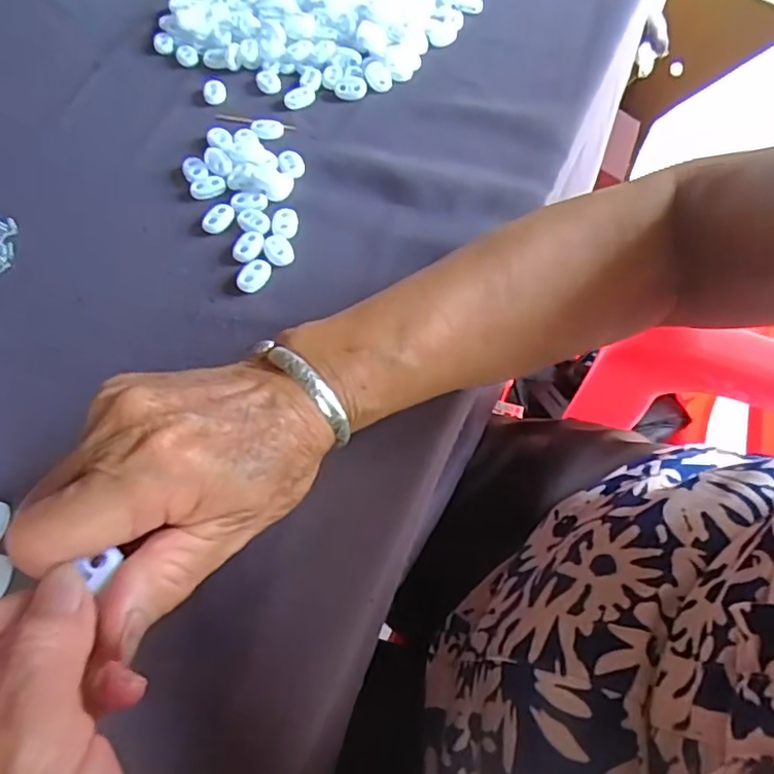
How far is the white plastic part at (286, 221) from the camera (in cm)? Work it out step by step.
Edge pixels: (286, 207), (286, 238)
Real span ≈ 1.9 cm
Apparent span = 238 − 207 = 31 px
Focal length ≈ 610 px
Depth = focal length × real span ÷ apparent span = 610 × 1.9 ÷ 31 = 37.4 cm
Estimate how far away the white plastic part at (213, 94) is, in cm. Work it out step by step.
Edge pixels: (213, 79), (213, 106)
Real span ≈ 1.9 cm
Apparent span = 106 − 79 = 27 px
Depth = focal length × real span ÷ apparent span = 610 × 1.9 ÷ 27 = 42.9 cm
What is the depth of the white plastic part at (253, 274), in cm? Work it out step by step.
Edge pixels: (239, 290), (267, 262)
Real span ≈ 2.3 cm
Apparent span = √((267 − 239)² + (290 − 262)²) = 40 px
Depth = focal length × real span ÷ apparent span = 610 × 2.3 ÷ 40 = 35.1 cm
